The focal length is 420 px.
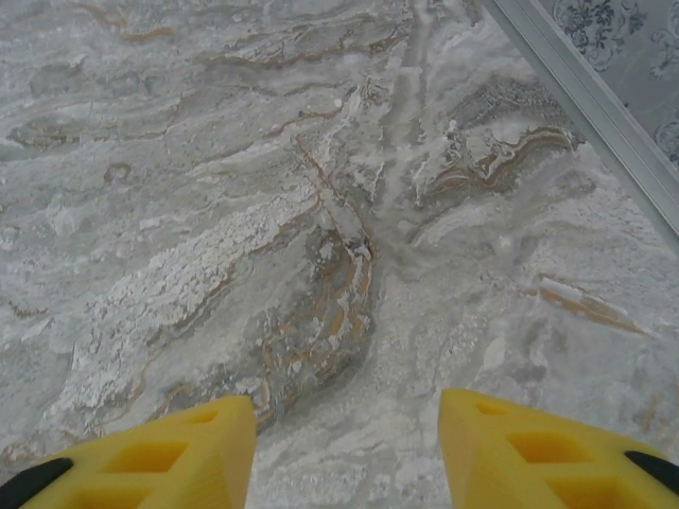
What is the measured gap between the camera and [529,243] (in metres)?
0.202

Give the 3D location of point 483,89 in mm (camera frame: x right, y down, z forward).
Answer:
(79, -92, 230)

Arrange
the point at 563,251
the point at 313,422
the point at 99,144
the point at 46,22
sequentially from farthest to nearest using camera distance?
the point at 46,22
the point at 99,144
the point at 563,251
the point at 313,422

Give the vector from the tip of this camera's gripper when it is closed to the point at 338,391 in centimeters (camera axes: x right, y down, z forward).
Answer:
(-0.2, 2.5, 9.1)

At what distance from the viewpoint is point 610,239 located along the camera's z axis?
0.664 feet

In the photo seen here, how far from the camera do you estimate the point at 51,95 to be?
0.770 feet

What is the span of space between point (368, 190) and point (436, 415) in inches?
4.39

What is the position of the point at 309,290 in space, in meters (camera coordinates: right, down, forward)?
(-0.015, 0.017, 0.198)

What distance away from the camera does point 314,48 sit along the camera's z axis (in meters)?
0.241

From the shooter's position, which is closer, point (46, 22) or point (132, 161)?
point (132, 161)

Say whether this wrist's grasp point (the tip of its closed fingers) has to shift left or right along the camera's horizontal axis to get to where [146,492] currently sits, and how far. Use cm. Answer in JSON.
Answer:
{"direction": "left", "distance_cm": 2.8}

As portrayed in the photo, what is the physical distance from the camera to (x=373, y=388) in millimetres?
184

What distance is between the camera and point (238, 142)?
8.77 inches

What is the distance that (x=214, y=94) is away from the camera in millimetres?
232

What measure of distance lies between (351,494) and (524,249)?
0.449 feet

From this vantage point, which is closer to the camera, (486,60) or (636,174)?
(636,174)

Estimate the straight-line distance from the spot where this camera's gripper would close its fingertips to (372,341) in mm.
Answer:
98

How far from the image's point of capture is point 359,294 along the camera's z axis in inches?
7.75

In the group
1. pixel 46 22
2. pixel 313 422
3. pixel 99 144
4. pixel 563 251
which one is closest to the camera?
pixel 313 422

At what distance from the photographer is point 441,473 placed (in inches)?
6.82

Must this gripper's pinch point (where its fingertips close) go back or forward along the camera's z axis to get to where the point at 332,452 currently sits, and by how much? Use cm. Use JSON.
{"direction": "forward", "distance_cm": 8.3}

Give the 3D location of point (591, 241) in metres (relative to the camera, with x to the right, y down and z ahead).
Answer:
(0.123, -0.007, 0.202)

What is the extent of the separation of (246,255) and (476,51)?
6.89 inches

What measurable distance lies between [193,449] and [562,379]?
17.1cm

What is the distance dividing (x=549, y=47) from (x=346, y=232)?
0.166 m

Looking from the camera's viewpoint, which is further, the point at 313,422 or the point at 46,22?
the point at 46,22

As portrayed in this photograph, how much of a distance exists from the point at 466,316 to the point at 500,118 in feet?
0.365
